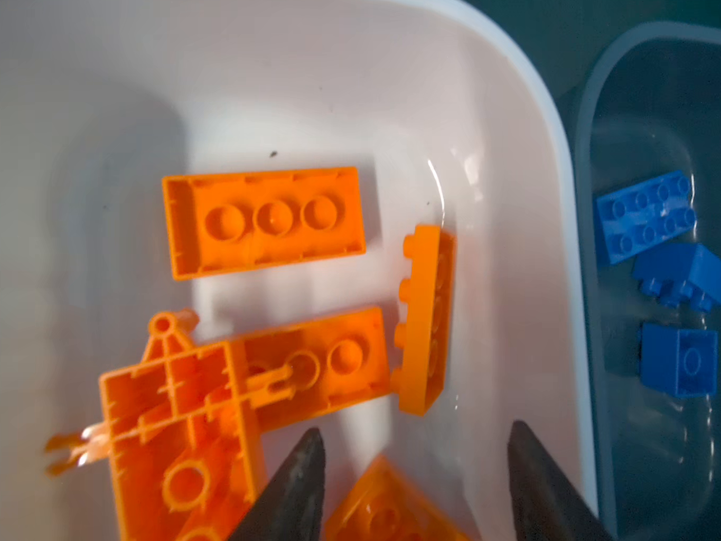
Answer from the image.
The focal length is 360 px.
horizontal and vertical TCP correction for the orange plate at column 246, row 221 ... 2.2 inches to the left; 1.5 inches up.
horizontal and vertical TCP correction for the blue lego at column 644, row 215 ... 4.8 inches to the right; 0.7 inches up.
the blue brick at column 679, row 272 side relative to gripper (left/right) ... Right.
TCP to the blue brick at column 679, row 272 along tool axis ... 3.7 inches.
fingers to the orange plate at column 246, row 221 forward along the tool axis ... 2.1 inches.
the blue lego at column 644, row 215 distance from lens ... 7.2 inches.
